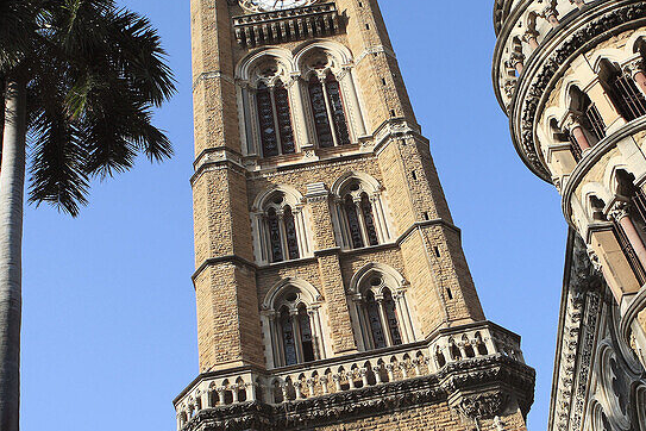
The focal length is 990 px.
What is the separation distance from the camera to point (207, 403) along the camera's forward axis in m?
24.2

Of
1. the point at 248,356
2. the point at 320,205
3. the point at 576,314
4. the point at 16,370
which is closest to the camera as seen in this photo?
the point at 16,370

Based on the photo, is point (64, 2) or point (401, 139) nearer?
point (64, 2)

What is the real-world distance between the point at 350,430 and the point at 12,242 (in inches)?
508

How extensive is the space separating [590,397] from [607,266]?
146 inches

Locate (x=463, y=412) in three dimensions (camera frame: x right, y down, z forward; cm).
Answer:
(340, 478, 2371)

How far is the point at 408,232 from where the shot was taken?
93.9ft

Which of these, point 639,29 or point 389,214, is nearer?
point 639,29

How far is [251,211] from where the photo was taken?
30637mm

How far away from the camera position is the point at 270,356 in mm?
26598

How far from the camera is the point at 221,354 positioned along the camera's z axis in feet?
84.5

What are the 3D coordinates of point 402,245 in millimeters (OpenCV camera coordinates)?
(2330, 886, 28790)

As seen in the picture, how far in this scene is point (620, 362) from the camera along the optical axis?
13.0m

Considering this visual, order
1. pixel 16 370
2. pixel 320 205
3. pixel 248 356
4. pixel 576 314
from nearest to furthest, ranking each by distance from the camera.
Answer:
pixel 16 370 → pixel 576 314 → pixel 248 356 → pixel 320 205

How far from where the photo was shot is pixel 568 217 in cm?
1320

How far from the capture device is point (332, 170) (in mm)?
31806

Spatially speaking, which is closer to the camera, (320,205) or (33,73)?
(33,73)

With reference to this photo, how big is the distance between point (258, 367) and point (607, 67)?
14533 mm

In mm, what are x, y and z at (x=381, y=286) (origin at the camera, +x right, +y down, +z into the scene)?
(1692, 2048, 28567)

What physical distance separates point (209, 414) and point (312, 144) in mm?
11789

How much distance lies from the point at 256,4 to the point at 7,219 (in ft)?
86.8

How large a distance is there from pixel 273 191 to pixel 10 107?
16.9 m

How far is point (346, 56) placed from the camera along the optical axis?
35924mm
